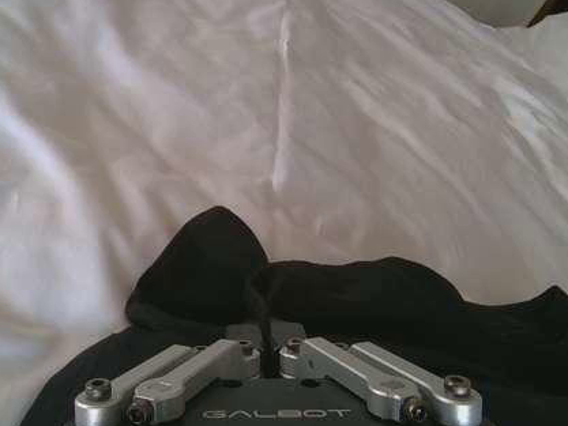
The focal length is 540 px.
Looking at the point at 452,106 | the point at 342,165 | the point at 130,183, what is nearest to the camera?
the point at 130,183

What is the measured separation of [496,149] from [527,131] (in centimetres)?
16.5

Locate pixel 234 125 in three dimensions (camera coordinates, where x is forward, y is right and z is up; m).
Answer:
(0.410, -0.038, 0.067)

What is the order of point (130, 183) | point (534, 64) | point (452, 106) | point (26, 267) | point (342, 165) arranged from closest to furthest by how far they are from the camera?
1. point (26, 267)
2. point (130, 183)
3. point (342, 165)
4. point (452, 106)
5. point (534, 64)

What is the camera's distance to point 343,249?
373 millimetres

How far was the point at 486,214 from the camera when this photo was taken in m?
0.526

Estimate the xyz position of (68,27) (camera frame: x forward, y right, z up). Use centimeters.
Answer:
(42.8, -17.9, 15.4)

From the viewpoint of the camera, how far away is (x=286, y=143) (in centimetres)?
41.7

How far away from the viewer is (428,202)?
1.596ft

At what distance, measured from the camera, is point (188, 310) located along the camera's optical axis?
242 mm

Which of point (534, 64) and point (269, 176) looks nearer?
point (269, 176)

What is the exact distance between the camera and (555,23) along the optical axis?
1.376 m

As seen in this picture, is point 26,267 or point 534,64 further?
point 534,64

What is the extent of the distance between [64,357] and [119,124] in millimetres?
195

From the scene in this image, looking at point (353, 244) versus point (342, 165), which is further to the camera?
point (342, 165)

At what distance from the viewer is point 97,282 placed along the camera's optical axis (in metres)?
0.240

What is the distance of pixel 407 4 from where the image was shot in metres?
1.118

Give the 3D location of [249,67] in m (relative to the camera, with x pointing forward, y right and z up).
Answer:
(0.496, -0.032, 0.135)

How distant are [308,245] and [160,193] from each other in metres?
0.104

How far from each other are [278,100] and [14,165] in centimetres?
24.8

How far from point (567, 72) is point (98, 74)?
1.162 m

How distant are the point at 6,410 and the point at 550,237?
0.531m

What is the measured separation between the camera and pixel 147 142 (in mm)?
366
